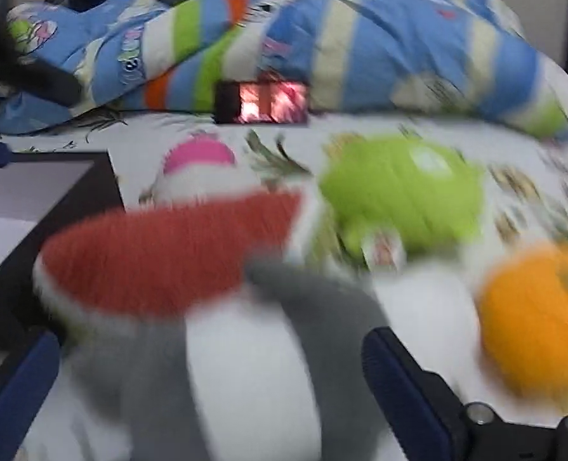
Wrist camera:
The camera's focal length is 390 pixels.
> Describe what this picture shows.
A blurry close view of several soft plush toys on a floral-patterned sheet, with a phone and a colourful patterned blanket behind them and parts of a gripper at the edges.
> Depth ordering question: point 230,352 in front of point 493,342 relative to the camera?
Yes
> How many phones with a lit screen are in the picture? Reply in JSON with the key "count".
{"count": 1}
> Which one's further back, the spot at 168,258 or point 480,21?
Point 480,21
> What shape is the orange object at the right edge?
It looks round, like a ball.
> Can you see whether point 304,305 or point 542,288 is farther from the camera?
Point 542,288
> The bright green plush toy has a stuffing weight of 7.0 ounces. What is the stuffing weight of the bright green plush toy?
7.0 ounces
